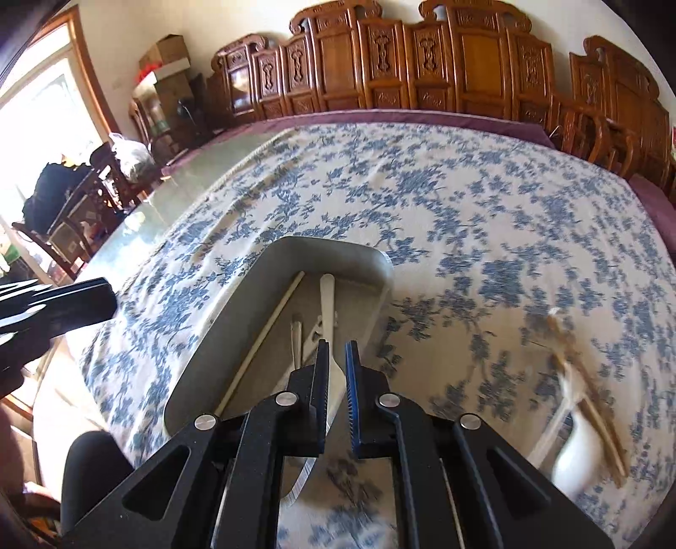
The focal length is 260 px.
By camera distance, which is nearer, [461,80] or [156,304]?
[156,304]

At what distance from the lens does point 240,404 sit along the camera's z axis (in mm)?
201

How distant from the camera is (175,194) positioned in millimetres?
567

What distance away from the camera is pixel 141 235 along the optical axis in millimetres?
474

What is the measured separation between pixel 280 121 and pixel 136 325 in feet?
4.343

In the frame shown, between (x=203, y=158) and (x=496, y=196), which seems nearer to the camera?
(x=496, y=196)

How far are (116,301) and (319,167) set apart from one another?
0.422m

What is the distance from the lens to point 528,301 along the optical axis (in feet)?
0.669

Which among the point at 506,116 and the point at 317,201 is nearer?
the point at 317,201

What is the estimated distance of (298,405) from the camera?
7.7cm

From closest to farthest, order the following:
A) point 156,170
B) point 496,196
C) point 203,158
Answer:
point 496,196 → point 203,158 → point 156,170

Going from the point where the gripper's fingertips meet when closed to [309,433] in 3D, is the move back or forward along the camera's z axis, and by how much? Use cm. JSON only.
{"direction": "back", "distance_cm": 6.1}

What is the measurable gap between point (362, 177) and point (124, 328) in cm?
44.4

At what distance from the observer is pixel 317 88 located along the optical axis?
3.598 ft

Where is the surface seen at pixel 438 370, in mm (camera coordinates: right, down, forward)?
(82, 68, 189)

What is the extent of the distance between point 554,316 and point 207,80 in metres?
2.202

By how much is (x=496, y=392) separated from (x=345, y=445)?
125 mm

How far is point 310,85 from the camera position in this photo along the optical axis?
1102 mm

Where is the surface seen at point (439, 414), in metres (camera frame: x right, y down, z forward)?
(0.077, 0.097, 0.167)

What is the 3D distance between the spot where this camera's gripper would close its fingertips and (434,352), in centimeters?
10.8

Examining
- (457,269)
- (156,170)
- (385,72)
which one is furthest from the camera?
(156,170)

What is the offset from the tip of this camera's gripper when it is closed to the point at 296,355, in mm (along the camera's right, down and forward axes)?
(-36, 26, 93)

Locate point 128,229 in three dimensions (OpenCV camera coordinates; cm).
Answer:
(-57.0, -15.1, 53.2)

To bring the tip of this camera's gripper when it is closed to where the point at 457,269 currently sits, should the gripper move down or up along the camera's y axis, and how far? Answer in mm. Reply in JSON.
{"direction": "up", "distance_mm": 53}

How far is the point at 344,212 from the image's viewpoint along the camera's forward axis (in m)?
0.340

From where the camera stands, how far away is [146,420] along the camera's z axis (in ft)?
0.650

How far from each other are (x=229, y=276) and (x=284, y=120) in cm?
126.8
